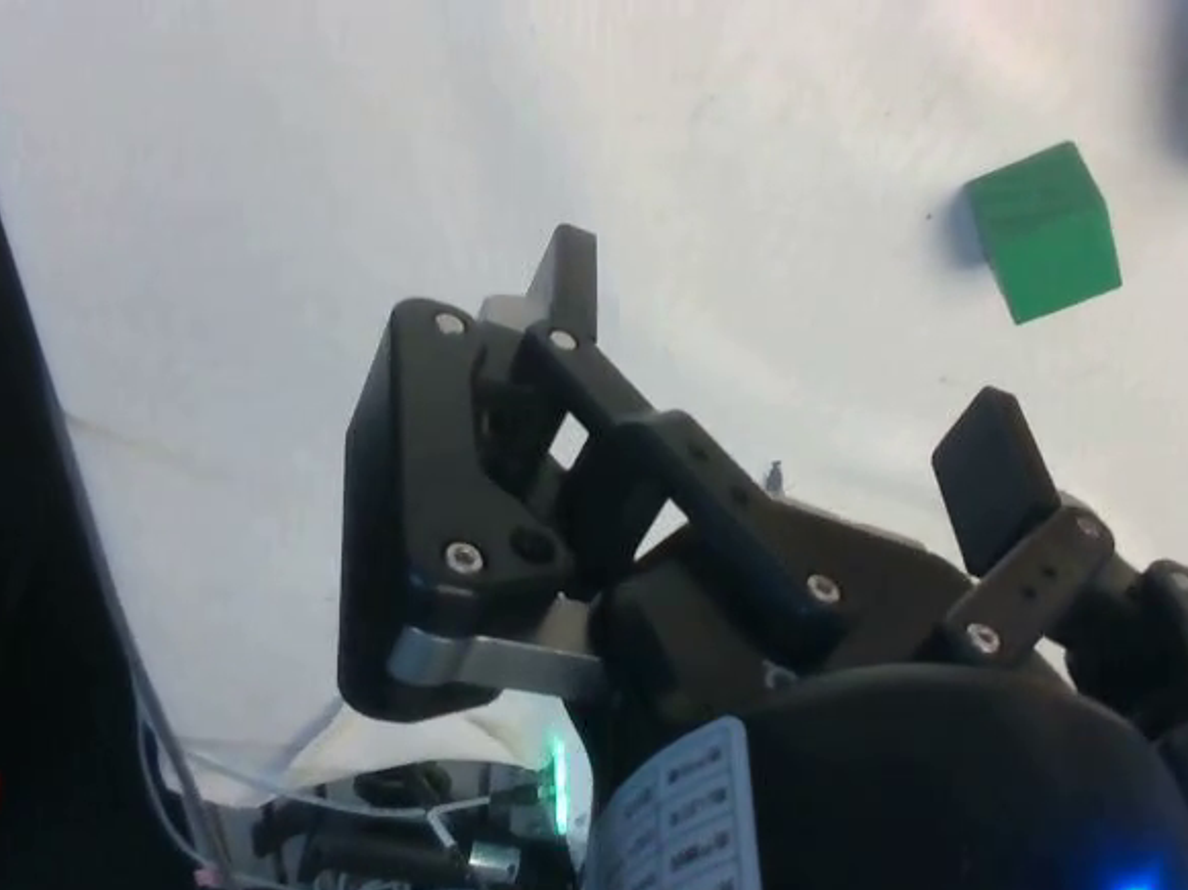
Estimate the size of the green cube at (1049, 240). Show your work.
Actual size ≈ 6.8 cm
Opposite edges: (1019, 163), (1075, 303)
Size in pixels = √((1075 - 1019)² + (303 - 163)²) = 151 px
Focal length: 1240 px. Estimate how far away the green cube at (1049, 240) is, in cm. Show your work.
Distance from the camera = focal length · actual size / size in pixels = 1240 · 6.8 / 151 = 55.8 cm
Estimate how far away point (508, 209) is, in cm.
56.8
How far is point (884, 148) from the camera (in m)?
0.557
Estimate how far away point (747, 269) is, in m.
0.600
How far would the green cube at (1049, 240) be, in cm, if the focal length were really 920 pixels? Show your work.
Distance from the camera = focal length · actual size / size in pixels = 920 · 6.8 / 151 = 41.4 cm
